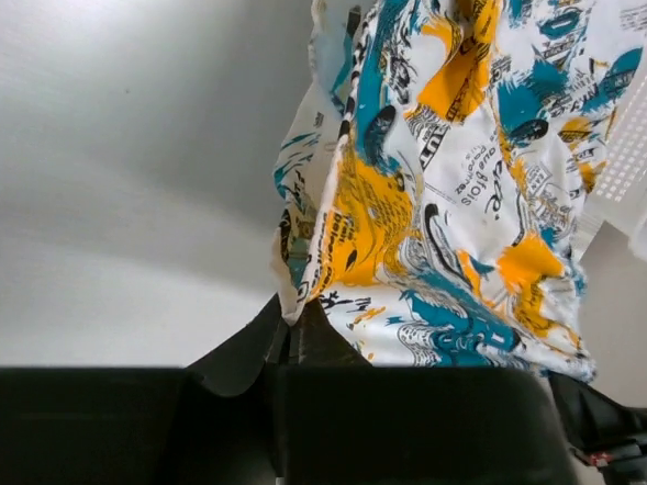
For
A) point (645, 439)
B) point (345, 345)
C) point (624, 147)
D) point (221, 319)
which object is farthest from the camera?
point (624, 147)

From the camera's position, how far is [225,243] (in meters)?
0.327

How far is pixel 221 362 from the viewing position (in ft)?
0.262

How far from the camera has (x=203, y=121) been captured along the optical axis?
0.903 feet

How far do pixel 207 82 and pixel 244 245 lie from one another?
127 millimetres

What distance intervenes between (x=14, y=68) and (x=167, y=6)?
87 millimetres

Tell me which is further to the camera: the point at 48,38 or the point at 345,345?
the point at 48,38

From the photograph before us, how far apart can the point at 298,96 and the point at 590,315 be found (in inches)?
29.54

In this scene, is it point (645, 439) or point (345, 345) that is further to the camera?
point (645, 439)

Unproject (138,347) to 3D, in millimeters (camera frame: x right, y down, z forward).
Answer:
(-145, 83, 326)

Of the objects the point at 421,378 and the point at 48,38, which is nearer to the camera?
the point at 421,378

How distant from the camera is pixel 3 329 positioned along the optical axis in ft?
0.860

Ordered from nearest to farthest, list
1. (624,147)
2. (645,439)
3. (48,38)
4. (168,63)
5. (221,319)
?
(48,38), (168,63), (221,319), (645,439), (624,147)

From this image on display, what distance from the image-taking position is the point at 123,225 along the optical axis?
27.7 cm

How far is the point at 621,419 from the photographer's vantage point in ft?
1.448

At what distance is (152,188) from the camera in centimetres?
27.6

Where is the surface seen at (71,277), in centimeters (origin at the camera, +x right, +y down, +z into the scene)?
(-16.6, 2.3, 27.2)

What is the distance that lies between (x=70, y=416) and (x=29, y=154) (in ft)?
0.839

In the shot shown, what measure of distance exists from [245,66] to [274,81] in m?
0.024

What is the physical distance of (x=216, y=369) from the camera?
75 mm

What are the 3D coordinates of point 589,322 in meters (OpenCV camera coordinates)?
(0.500, 0.150, 0.789)

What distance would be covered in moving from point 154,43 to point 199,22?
0.030m

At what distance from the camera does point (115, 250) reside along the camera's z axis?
281mm
